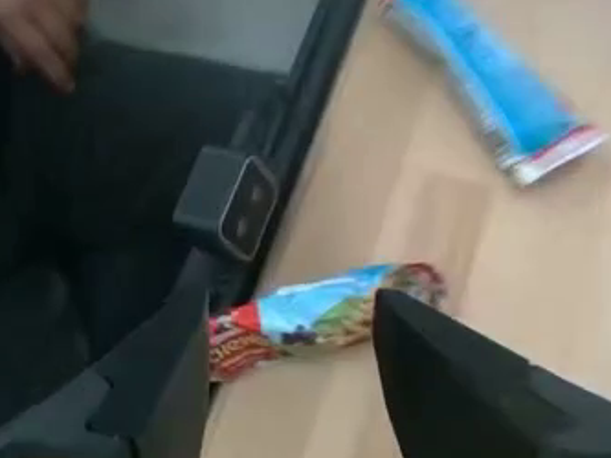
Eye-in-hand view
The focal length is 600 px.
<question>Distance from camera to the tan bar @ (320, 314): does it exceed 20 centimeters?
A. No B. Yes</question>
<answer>B</answer>
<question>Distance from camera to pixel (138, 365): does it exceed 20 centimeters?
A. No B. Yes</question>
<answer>A</answer>
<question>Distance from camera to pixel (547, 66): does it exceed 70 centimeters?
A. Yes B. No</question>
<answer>B</answer>
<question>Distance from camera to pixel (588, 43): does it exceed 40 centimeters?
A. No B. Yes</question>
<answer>A</answer>
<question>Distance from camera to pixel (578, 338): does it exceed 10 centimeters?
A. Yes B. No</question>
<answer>A</answer>
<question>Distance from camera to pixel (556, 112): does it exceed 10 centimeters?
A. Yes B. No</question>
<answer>A</answer>
